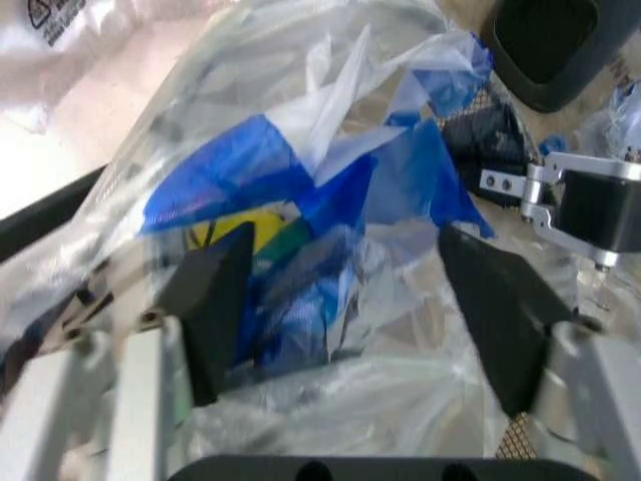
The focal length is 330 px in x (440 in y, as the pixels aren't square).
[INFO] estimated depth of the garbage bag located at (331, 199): 14 centimetres
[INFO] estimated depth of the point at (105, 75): 35 centimetres
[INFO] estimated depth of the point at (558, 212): 18 centimetres
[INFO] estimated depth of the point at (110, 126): 39 centimetres
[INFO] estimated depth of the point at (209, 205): 12 centimetres
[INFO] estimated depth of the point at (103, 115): 38 centimetres
